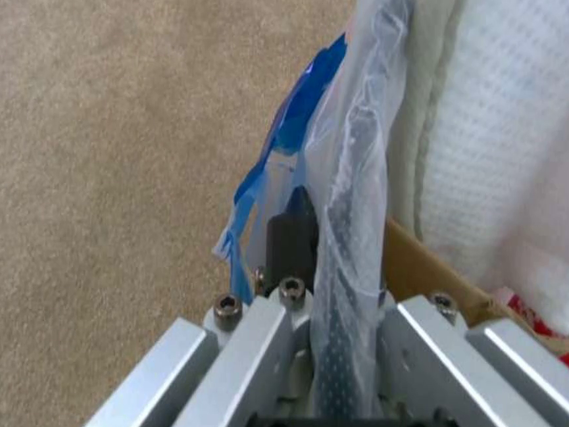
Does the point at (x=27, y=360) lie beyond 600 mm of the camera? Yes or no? No
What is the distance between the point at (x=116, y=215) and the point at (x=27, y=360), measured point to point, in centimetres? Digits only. 14.7
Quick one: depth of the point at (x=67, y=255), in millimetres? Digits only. 376
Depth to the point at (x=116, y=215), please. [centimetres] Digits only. 40.3
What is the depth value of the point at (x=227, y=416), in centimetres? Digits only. 6.2
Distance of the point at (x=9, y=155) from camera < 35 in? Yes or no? Yes
